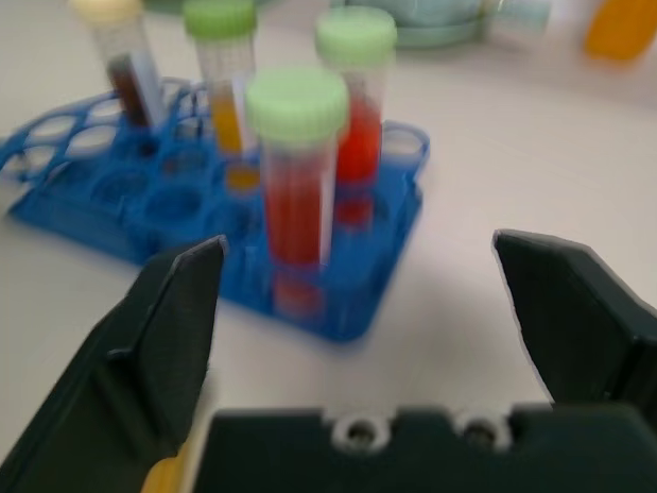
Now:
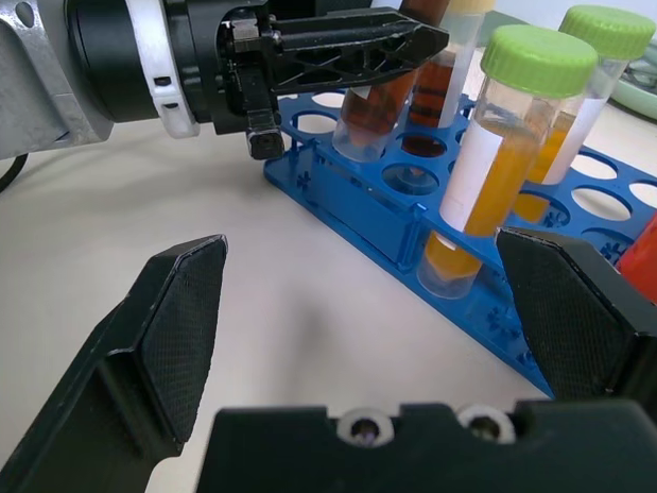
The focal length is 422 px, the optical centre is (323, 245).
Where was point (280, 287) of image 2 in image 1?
[35, 330]
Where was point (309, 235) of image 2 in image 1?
[63, 267]
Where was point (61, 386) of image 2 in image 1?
on the gripper
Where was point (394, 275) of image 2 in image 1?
hidden
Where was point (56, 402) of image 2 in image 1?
on the gripper
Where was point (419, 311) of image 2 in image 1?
hidden
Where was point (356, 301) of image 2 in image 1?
hidden
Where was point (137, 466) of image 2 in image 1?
on the gripper
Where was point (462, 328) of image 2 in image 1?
hidden
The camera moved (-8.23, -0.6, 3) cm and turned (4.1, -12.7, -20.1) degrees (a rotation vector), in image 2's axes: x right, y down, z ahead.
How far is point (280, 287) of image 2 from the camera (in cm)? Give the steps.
In image 1: (35, 330)
Lens distortion: small
With the camera's turn undone = (35, 330) rotated by (-4.1, 12.7, 20.1) degrees = (138, 271)
Parallax in x = 138 - 280 = -142 px
Pixels from centre = 138 - 323 = -185 px
Depth = (focal length * move right - pixels from centre * move ahead) / parallax = (422 * (-8.23) - (-185) * 3) / (-142) = (-3473.06 - (-555)) / (-142) = -2918.06 / (-142) = 20.5 cm
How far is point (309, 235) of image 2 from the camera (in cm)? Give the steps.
In image 1: (63, 267)
Lens distortion: small
With the camera's turn undone = (63, 267) rotated by (-4.1, 12.7, 20.1) degrees = (179, 227)
Parallax in x = 179 - 309 = -130 px
Pixels from centre = 179 - 323 = -144 px
Depth = (focal length * move right - pixels from centre * move ahead) / parallax = (422 * (-8.23) - (-144) * 3) / (-130) = (-3473.06 - (-432)) / (-130) = -3041.06 / (-130) = 23.4 cm
